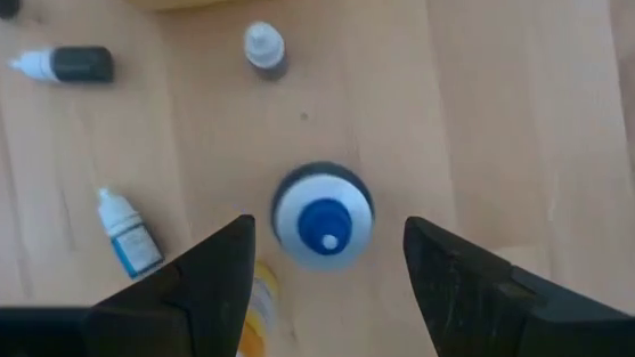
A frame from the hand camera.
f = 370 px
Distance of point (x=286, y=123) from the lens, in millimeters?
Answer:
196
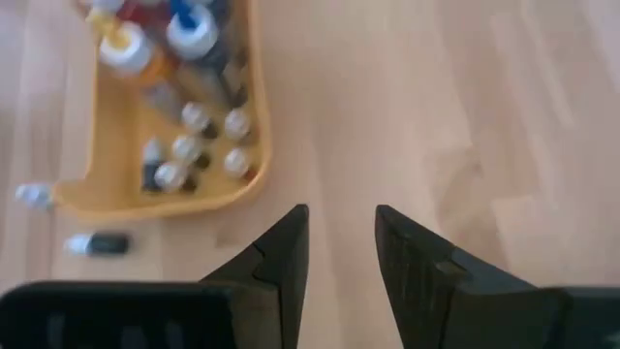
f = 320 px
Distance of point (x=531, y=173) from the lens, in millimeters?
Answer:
274
